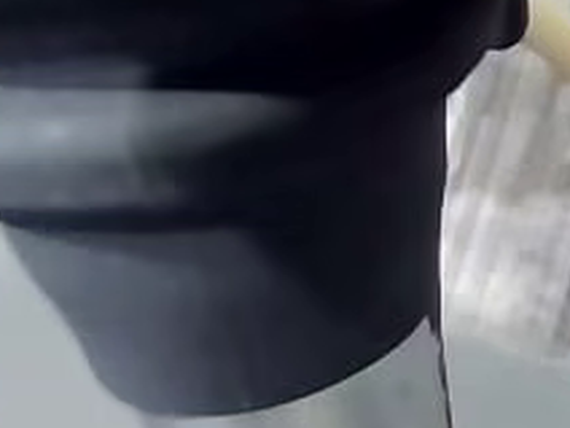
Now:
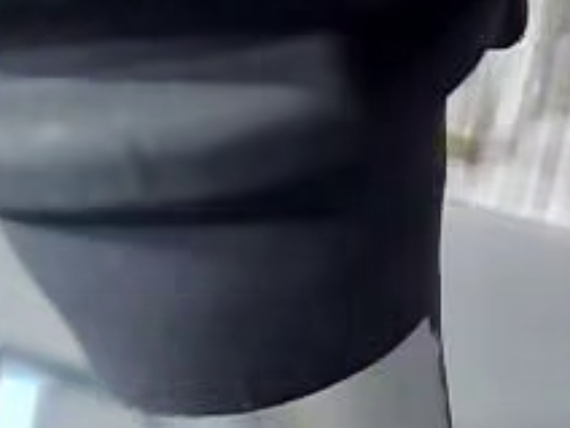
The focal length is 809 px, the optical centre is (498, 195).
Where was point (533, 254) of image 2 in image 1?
hidden
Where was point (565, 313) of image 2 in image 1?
hidden
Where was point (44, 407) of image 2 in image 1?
out of view
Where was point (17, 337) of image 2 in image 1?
out of view
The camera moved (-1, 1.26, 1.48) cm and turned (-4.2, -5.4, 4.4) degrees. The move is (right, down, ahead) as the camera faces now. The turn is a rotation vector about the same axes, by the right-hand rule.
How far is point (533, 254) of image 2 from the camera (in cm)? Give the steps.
Match in image 1: hidden, so can't triangulate
Depth ≈ 26.2 cm
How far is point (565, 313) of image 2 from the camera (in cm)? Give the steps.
Match in image 1: hidden, so can't triangulate
Depth ≈ 27.2 cm
